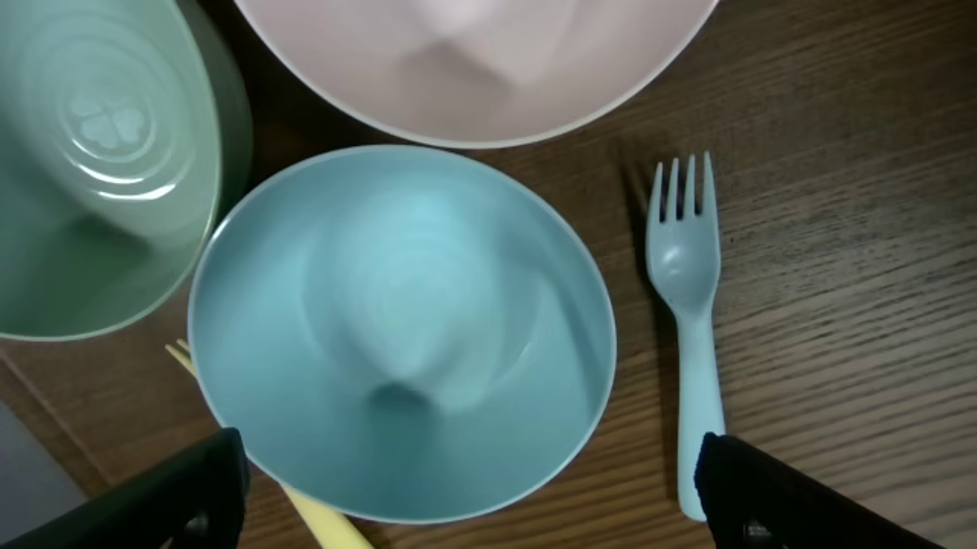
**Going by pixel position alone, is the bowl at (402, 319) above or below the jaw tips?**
above

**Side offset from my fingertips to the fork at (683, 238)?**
2.7 inches to the right

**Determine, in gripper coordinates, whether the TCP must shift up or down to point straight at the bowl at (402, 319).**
down

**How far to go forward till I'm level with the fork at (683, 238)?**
3.4 inches

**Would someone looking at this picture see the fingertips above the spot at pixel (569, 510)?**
yes

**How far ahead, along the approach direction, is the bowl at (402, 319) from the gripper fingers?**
3.5 inches

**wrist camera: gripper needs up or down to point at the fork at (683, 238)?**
up

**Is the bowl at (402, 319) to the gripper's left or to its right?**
left

